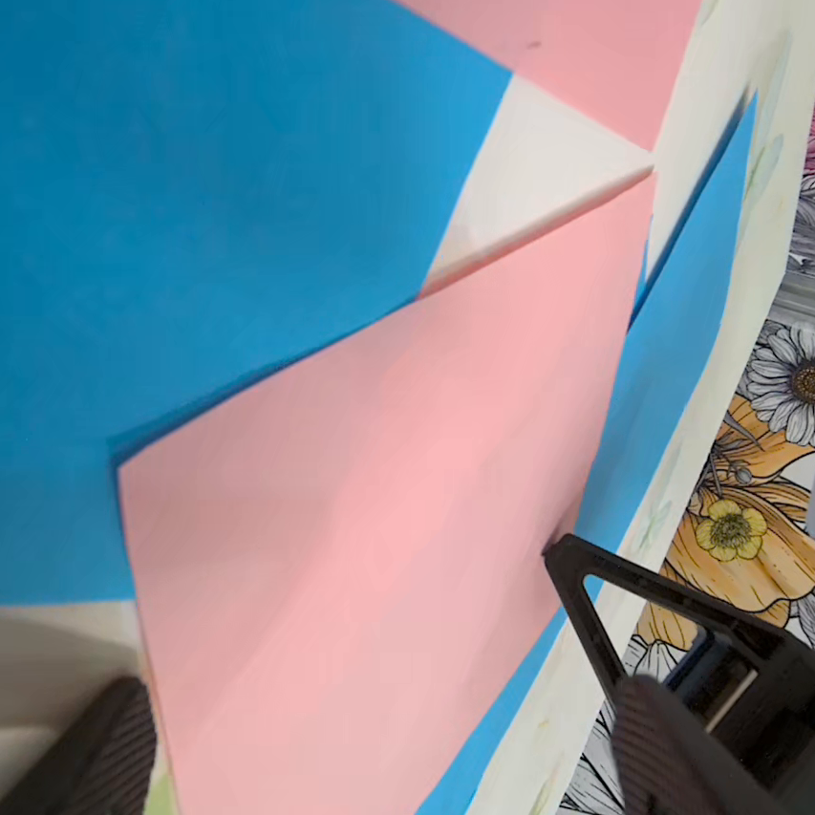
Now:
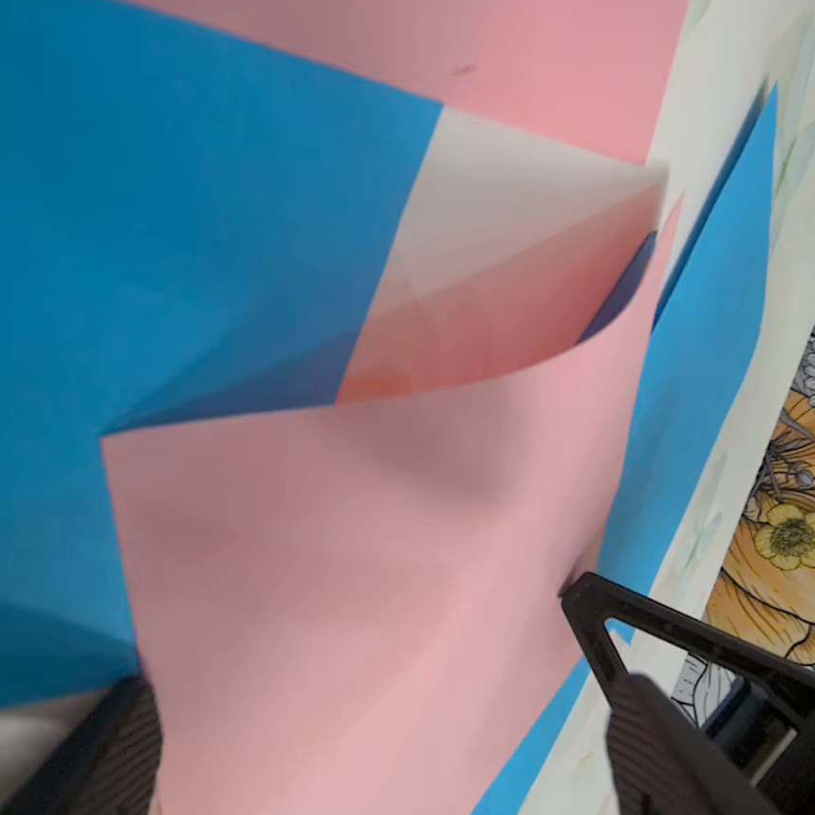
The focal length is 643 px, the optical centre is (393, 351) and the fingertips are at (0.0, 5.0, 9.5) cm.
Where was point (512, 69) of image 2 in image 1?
[565, 47]
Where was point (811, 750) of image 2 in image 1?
[770, 688]
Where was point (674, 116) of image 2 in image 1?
[678, 106]
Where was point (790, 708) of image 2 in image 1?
[752, 652]
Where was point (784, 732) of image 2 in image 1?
[746, 673]
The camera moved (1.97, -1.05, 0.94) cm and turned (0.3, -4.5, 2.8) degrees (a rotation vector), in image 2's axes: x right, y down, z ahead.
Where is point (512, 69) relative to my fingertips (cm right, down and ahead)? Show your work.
Same point in image 1: (565, 47)
Lens distortion: small
Without the rotation = (565, 47) rotated by (-0.3, 4.5, -2.8) degrees = (604, 35)
Parallax in x = 604 - 512 = 92 px
Pixels from centre = 604 - 393 = 211 px
Depth = (focal length * move right - pixels from centre * move ahead) / parallax = (643 * 1.97 - 211 * 0.94) / 92 = (1266.71 - 198.34) / 92 = 1068.37 / 92 = 11.6 cm
Right of the camera: about 2.2 cm
Down from the camera: about -4.8 cm
From the fingertips = (right, down, depth) - fingertips = (2.2, -4.8, 11.6) - (0.0, 5.0, 9.5) = (2.2, -9.8, 2.1) cm
Between the fingers? no
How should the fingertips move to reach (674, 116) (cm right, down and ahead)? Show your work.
Same point in image 1: (678, 106)
Lens distortion: small
Without the rotation = (678, 106) rotated by (-0.3, 4.5, -2.8) degrees = (727, 85)
Parallax in x = 727 - 674 = 53 px
Pixels from centre = 727 - 393 = 334 px
Depth = (focal length * move right - pixels from centre * move ahead) / parallax = (643 * 1.97 - 334 * 0.94) / 53 = (1266.71 - 313.96) / 53 = 952.75 / 53 = 18.0 cm
Right of the camera: about 7.9 cm
Down from the camera: about -6.2 cm
From the fingertips = (right, down, depth) - fingertips = (7.9, -6.2, 18.0) - (0.0, 5.0, 9.5) = (7.9, -11.2, 8.5) cm
Between the fingers? no
